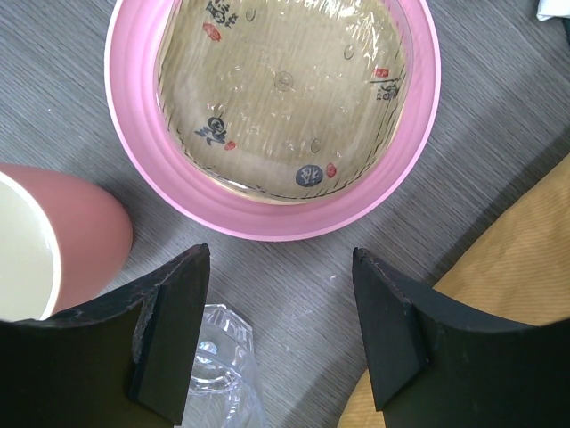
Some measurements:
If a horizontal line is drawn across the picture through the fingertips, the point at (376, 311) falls below it.
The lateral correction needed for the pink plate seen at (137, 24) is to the left.
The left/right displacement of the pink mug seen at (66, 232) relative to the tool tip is 9 cm to the left.
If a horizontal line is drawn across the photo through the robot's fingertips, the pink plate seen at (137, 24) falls above it.
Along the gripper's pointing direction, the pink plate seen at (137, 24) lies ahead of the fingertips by 13 cm.
